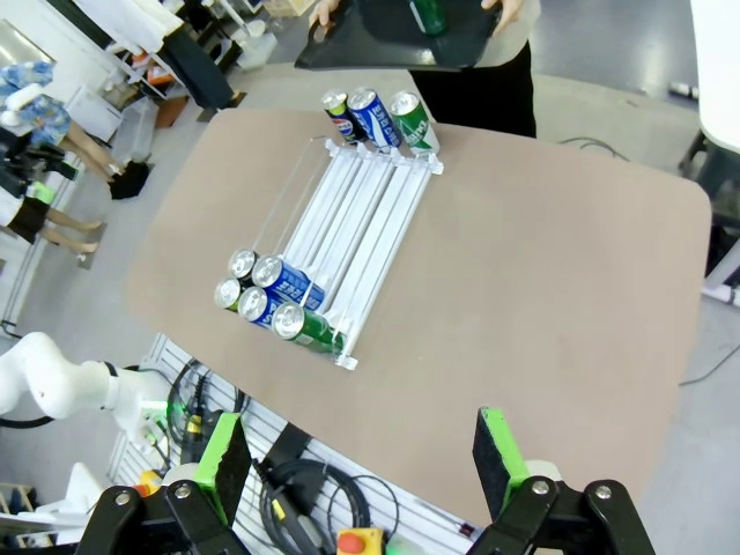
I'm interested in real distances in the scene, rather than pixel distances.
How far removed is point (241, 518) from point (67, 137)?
8.994ft

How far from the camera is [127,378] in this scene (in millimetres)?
876

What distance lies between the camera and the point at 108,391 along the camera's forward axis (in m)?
0.800

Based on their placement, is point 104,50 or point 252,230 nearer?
point 252,230

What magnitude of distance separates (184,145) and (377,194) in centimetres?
249.9

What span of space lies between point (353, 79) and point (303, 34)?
82.9cm

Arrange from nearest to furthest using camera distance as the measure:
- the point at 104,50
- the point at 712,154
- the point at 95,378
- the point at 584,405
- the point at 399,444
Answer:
1. the point at 584,405
2. the point at 399,444
3. the point at 95,378
4. the point at 712,154
5. the point at 104,50

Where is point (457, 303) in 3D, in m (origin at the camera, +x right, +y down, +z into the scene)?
(0.127, 0.024, 0.619)

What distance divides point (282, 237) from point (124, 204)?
2.668m

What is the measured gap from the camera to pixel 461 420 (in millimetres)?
561

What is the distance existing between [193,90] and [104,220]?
4.337 ft

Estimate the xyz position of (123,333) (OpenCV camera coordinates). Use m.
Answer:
(-1.547, 0.287, 2.294)

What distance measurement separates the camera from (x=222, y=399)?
915 mm

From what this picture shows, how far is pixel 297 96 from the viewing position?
92.10 inches

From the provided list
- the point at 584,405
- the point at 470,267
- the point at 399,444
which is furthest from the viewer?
the point at 470,267

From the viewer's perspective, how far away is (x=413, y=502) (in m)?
0.680

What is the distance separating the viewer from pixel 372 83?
6.975 feet

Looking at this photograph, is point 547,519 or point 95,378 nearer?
point 547,519

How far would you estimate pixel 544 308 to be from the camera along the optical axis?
0.565 meters

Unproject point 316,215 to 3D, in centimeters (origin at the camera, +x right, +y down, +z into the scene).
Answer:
(-10.4, -13.4, 77.5)

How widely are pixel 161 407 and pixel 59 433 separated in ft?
7.799

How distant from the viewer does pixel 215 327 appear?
0.796m

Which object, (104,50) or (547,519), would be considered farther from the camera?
(104,50)
